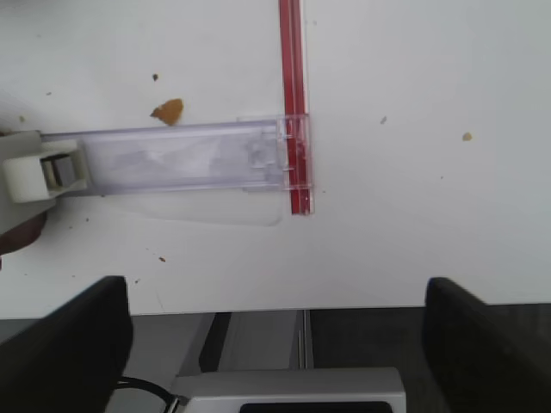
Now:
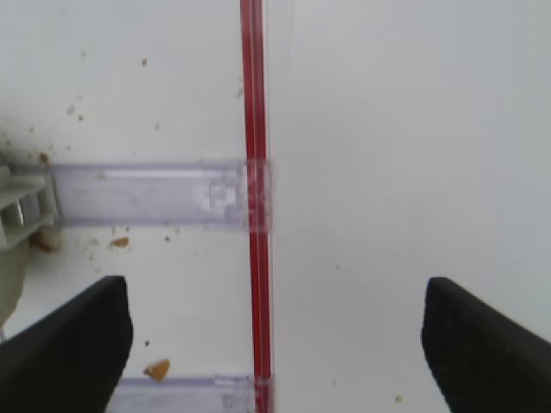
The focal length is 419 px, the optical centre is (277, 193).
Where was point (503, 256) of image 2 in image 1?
out of view
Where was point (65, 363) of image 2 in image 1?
on the gripper
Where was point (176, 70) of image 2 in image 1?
out of view
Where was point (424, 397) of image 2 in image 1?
[499, 139]
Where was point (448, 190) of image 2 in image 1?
out of view
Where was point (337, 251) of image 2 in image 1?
out of view
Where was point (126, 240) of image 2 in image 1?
out of view
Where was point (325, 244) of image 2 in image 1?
out of view
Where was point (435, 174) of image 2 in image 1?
out of view
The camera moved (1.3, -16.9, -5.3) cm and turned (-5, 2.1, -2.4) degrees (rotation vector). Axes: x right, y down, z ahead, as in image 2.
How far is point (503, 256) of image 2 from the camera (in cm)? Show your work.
Same point in image 1: out of view, so can't triangulate
Depth ~ 23.3 cm
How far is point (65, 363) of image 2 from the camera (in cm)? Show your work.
Same point in image 1: it moves with the camera, so can't triangulate
Depth ~ 8.7 cm
